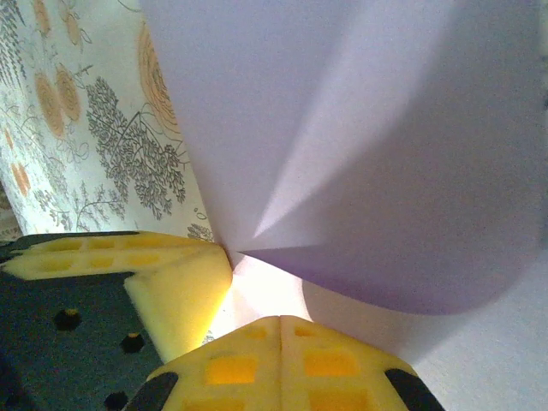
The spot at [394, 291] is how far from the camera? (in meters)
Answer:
~0.078 meters
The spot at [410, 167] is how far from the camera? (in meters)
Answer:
~0.066 meters
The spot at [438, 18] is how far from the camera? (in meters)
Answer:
~0.055 meters
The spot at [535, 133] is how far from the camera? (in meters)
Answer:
~0.051 meters
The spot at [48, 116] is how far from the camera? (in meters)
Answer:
~0.218 meters
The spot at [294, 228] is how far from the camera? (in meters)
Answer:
~0.094 meters
